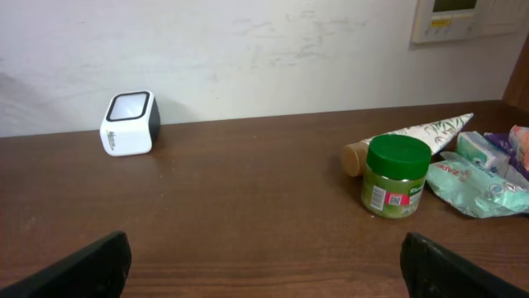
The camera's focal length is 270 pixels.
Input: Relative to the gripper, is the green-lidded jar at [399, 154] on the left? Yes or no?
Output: no
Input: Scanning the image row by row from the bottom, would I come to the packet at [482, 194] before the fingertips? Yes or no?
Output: no
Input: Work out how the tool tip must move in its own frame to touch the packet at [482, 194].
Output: right by 24.6 cm, then down by 10.0 cm, then forward by 17.9 cm
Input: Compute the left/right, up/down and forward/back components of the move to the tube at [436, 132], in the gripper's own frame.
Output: right by 26.6 cm, then down by 7.8 cm, then forward by 31.4 cm
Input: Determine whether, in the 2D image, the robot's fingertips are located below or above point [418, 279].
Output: above
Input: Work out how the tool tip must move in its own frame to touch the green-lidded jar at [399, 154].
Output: right by 15.0 cm, then down by 5.8 cm, then forward by 19.5 cm
